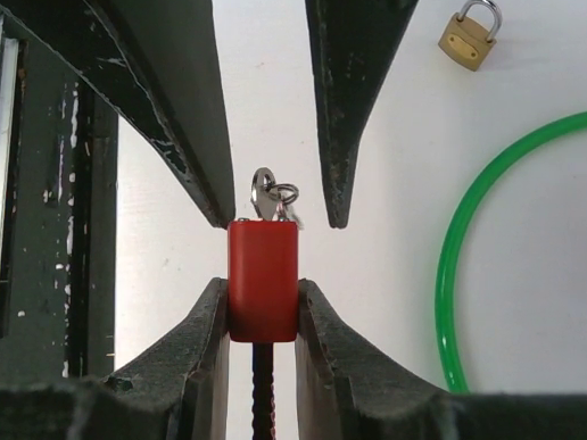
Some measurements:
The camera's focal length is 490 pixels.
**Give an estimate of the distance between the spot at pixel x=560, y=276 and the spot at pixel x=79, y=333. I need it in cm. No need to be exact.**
The distance from the spot at pixel x=560, y=276 to the spot at pixel x=79, y=333 is 33 cm.

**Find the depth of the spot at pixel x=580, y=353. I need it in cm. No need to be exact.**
From the lens, the spot at pixel x=580, y=353 is about 33 cm away.

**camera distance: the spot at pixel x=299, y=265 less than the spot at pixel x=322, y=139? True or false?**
False

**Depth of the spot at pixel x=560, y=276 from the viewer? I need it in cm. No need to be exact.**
Looking through the camera, the spot at pixel x=560, y=276 is about 34 cm away.

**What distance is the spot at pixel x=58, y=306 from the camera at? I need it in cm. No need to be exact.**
The spot at pixel x=58, y=306 appears at a camera distance of 32 cm.

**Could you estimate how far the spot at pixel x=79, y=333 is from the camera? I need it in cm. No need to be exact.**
Measured from the camera, the spot at pixel x=79, y=333 is 31 cm away.

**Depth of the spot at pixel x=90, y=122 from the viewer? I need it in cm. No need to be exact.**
The depth of the spot at pixel x=90, y=122 is 36 cm.

